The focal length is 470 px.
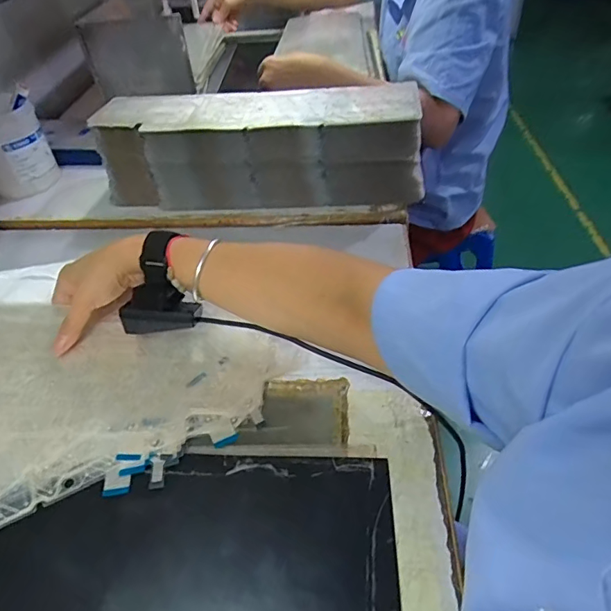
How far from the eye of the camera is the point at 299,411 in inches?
16.63

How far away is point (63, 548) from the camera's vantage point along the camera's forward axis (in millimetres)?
346

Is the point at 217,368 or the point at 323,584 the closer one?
the point at 323,584

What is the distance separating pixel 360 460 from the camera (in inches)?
15.02

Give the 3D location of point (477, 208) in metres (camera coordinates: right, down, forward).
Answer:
(0.417, -0.236, 1.147)

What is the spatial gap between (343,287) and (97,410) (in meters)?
0.249

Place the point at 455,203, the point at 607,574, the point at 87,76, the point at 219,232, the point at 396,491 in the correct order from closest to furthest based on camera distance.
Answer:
1. the point at 607,574
2. the point at 396,491
3. the point at 219,232
4. the point at 87,76
5. the point at 455,203

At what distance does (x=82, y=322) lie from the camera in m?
0.452

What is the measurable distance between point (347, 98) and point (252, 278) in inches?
13.94

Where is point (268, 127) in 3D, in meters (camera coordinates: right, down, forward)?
(-0.044, -0.214, 0.569)

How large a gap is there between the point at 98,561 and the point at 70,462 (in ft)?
0.296

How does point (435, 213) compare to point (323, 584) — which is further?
point (435, 213)

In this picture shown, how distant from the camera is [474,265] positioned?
129.9 centimetres

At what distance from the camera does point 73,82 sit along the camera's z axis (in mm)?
849

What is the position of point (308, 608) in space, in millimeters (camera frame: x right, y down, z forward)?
(2, 198, 309)

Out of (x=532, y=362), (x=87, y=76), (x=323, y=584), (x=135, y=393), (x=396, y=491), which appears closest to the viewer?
(x=532, y=362)

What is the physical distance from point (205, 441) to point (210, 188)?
0.366 m

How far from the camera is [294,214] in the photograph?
63.3cm

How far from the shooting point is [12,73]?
82.5 cm

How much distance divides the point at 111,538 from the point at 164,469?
0.198 ft

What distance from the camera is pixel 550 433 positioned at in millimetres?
216

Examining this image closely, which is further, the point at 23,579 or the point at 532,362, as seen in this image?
the point at 23,579

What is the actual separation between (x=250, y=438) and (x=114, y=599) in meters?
0.144
